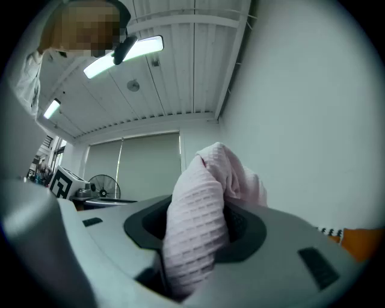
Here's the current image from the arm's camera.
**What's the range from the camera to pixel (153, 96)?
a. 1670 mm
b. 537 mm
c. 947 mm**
a.

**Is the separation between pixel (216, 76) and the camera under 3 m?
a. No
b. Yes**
b.

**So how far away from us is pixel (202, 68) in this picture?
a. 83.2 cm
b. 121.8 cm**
b.

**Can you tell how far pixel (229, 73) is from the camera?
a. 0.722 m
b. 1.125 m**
b.

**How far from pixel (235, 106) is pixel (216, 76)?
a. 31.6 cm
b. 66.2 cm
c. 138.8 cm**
b.

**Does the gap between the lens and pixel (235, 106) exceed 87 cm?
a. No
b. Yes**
b.

